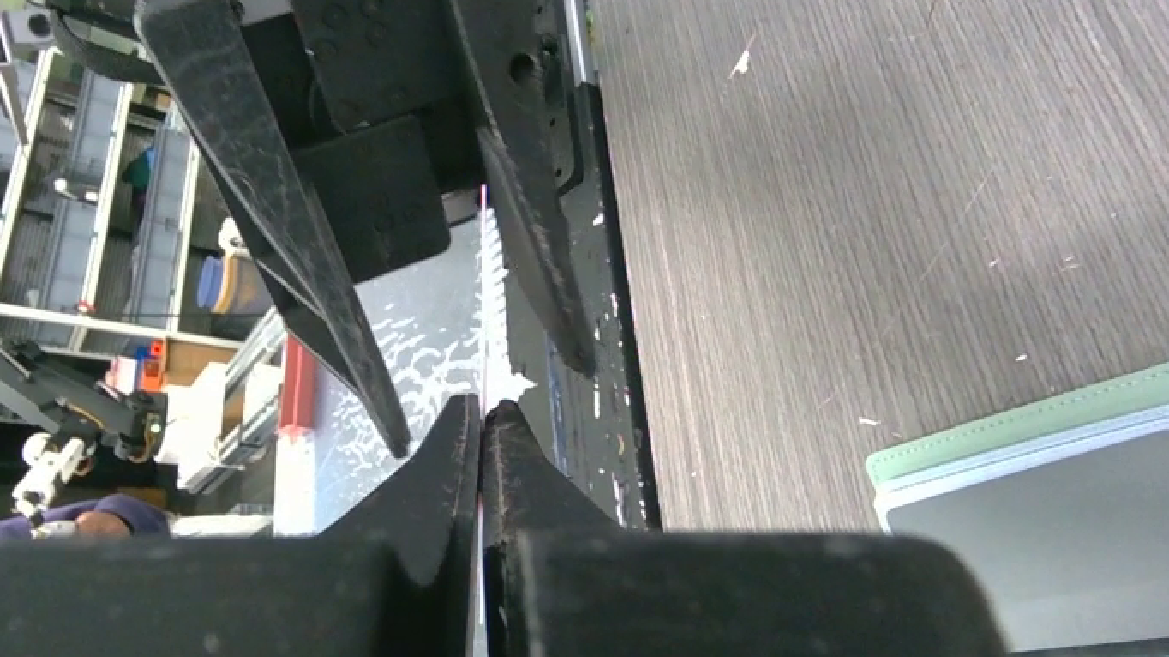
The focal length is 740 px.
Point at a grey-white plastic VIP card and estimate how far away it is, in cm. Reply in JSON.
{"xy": [1082, 515], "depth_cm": 20.9}
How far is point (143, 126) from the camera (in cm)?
425.3
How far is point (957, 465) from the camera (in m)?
0.241
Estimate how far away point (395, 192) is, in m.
0.226
